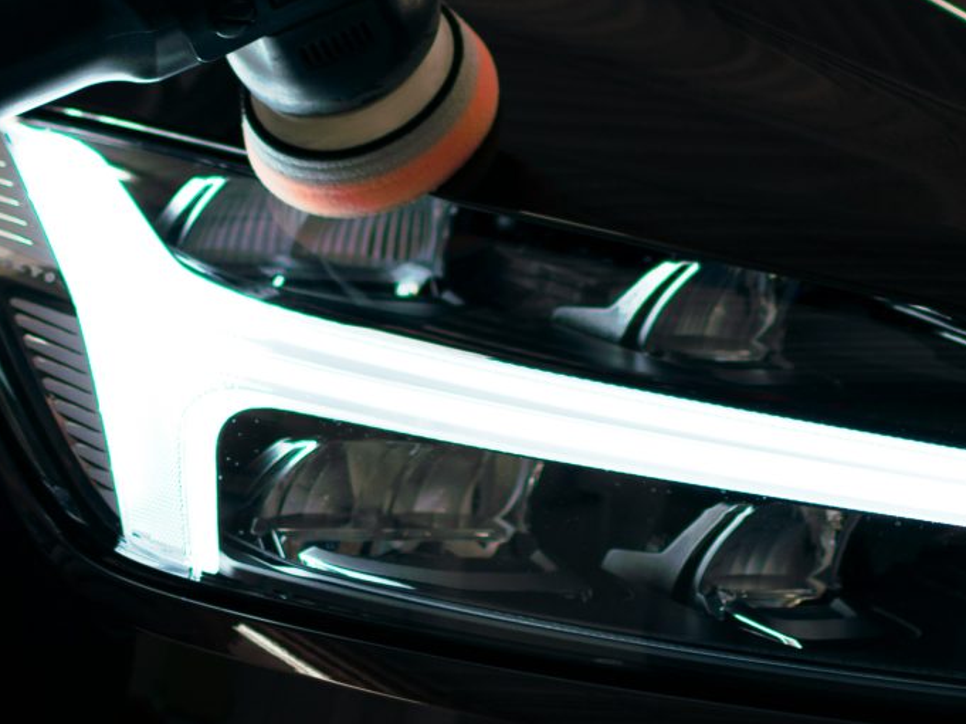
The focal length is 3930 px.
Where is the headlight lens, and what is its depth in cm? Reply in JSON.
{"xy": [646, 443], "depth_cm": 131.4}
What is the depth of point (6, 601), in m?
1.333
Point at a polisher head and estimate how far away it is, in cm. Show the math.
Location: (382, 132)
Edge pixels: (267, 188), (498, 81)
Size in the image = √((498 - 267)² + (188 - 81)²) = 255 px
Actual size ≈ 8.6 cm
Depth = focal length · actual size / size in the image = 3930 · 8.6 / 255 = 132.5 cm
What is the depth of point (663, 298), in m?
1.326
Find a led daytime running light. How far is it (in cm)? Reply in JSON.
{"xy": [578, 422], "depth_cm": 131.8}
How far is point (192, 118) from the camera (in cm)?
138.2
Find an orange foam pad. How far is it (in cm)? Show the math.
Location: (403, 173)
Edge pixels: (288, 206), (498, 108)
Size in the image = √((498 - 288)² + (206 - 108)²) = 232 px
Actual size ≈ 7.8 cm
Depth = focal length · actual size / size in the image = 3930 · 7.8 / 232 = 132.1 cm
